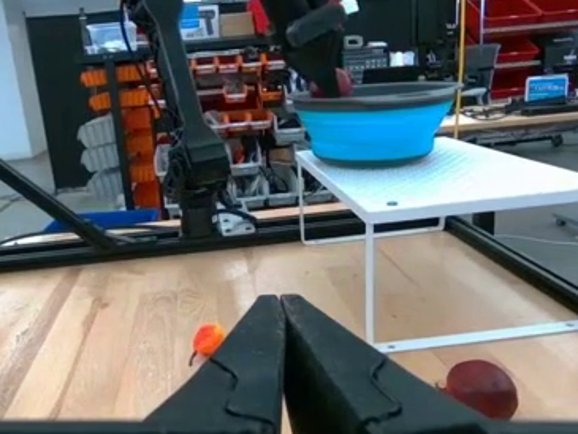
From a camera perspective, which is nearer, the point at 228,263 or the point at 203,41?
the point at 228,263

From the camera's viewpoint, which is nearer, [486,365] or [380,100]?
[486,365]

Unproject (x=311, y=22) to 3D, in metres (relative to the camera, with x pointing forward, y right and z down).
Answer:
(0.506, 0.020, -0.188)

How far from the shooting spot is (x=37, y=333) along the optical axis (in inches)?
20.82

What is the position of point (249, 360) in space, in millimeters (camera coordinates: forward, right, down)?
(73, -6, 21)

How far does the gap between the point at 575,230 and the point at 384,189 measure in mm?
3049

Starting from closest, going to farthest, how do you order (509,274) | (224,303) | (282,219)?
1. (224,303)
2. (509,274)
3. (282,219)

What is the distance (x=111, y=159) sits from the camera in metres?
2.635

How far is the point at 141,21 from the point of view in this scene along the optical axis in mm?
709

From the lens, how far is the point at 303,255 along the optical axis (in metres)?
0.716

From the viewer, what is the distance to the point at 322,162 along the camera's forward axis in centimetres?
62.8

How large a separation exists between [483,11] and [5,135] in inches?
174.46

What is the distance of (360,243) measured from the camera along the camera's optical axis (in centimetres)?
75.3

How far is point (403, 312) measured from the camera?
21.62 inches

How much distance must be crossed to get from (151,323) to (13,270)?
306 millimetres

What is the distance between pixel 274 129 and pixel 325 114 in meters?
1.758

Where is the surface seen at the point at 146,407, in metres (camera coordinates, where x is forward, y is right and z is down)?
(0.405, -0.117, 0.156)

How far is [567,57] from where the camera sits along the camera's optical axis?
4460mm

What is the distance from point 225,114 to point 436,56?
2.322 meters

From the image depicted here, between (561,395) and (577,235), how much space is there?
3002 mm

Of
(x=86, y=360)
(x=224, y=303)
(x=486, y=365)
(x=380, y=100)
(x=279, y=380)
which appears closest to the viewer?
(x=279, y=380)

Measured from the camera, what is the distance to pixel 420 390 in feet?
0.218
